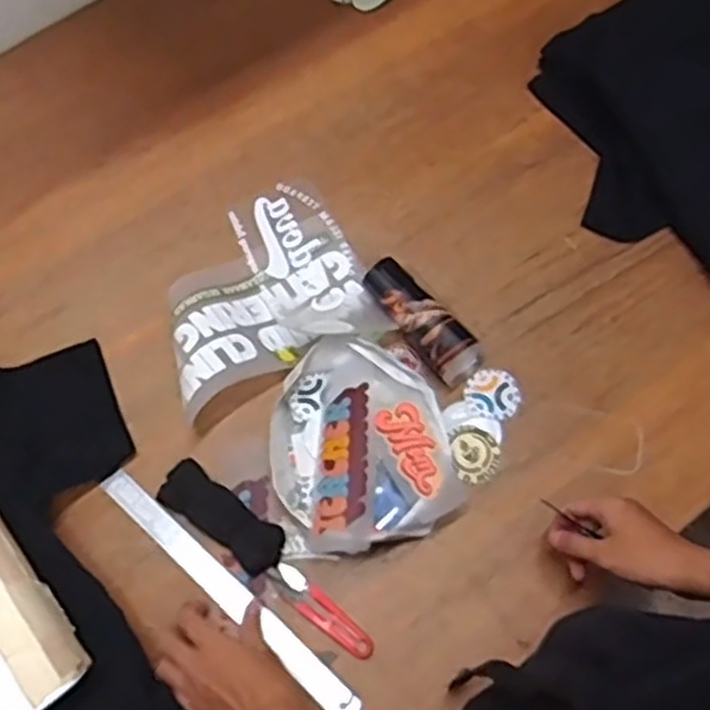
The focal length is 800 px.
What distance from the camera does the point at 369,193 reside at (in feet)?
2.971

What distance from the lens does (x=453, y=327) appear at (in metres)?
0.800

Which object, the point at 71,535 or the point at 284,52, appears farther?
the point at 284,52

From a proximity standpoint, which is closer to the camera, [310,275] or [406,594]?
[406,594]

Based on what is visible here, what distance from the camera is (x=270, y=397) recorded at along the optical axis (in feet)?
2.666

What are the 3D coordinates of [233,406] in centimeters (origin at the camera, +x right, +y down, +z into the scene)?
(-12.2, 5.1, 80.5)

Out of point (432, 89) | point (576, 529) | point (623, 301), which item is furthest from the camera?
point (432, 89)

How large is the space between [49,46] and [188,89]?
0.198 metres

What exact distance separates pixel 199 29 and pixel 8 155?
0.276 m

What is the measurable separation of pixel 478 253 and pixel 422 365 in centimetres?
14.6

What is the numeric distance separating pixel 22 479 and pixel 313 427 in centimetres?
27.0

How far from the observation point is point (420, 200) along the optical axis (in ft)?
2.940

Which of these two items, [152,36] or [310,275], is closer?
[310,275]

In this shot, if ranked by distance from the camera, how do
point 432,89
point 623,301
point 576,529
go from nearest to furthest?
1. point 576,529
2. point 623,301
3. point 432,89

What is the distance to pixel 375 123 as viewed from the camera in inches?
37.25

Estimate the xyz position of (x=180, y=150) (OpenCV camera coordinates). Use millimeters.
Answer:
(-201, -235, 923)

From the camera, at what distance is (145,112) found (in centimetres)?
94.9

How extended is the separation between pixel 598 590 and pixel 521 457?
14.3 centimetres

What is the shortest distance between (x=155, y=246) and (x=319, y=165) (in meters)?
0.207

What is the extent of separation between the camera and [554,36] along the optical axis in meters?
0.949

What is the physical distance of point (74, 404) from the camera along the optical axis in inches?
31.62

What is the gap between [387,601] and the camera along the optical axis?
745 mm

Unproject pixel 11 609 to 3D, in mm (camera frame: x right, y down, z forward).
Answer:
(-253, 187, 588)
